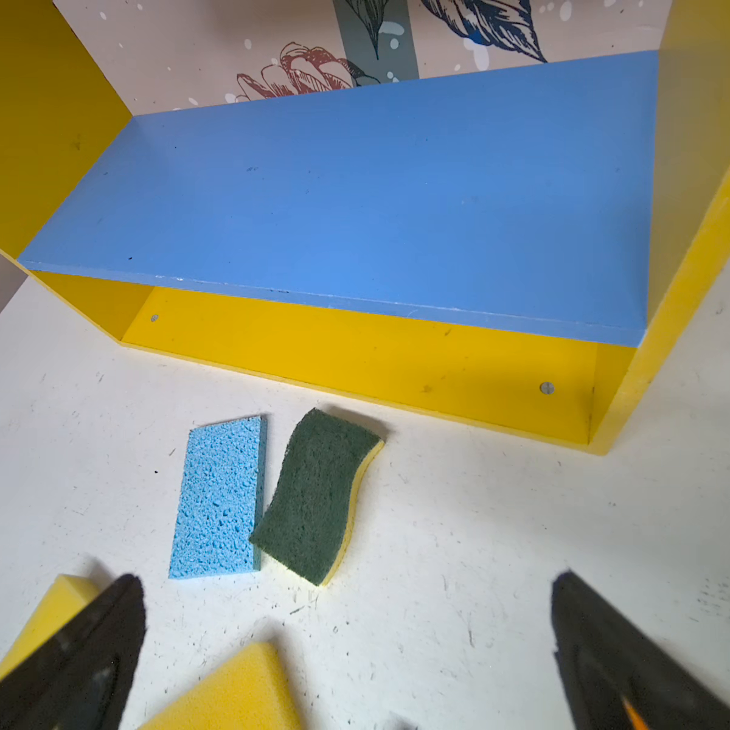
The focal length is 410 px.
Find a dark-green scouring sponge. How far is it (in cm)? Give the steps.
Pixel: (303, 530)
Endpoints: (278, 481), (354, 512)
Apparent size = sqrt((354 - 278)^2 + (512 - 481)^2) = 82 px
True size ≈ 6.6 cm
Distance = focal length * true size / apparent size = 410 * 6.6 / 82 = 33.0 cm
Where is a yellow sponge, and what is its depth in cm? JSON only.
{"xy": [242, 698], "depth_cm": 25.9}
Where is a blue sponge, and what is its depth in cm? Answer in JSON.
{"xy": [213, 549], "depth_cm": 32.5}
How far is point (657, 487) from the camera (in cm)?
26.9
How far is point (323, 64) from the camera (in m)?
0.525
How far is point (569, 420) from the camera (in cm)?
29.4
